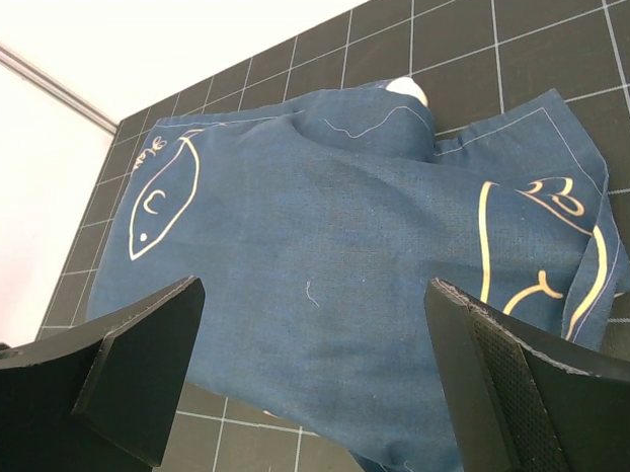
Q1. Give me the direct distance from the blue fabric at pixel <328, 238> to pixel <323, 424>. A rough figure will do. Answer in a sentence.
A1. The blue fabric at pixel <328, 238> and pixel <323, 424> are 158 mm apart.

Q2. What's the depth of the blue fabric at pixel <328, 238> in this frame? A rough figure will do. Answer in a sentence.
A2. The estimated depth of the blue fabric at pixel <328, 238> from the camera is 353 mm.

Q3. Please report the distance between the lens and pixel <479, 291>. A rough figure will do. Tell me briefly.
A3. The distance between the lens and pixel <479, 291> is 293 mm.

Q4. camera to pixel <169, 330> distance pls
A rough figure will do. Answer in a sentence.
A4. The distance between the camera and pixel <169, 330> comes out to 114 mm.

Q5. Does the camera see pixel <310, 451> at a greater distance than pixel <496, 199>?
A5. Yes

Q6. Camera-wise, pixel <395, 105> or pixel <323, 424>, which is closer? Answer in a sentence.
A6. Of pixel <395, 105> and pixel <323, 424>, nearest the camera position is pixel <323, 424>.

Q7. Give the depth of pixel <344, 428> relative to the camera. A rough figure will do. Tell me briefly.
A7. Pixel <344, 428> sits 326 mm from the camera.

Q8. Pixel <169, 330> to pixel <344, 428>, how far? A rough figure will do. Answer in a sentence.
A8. In the real scene, pixel <169, 330> and pixel <344, 428> are separated by 259 mm, point to point.

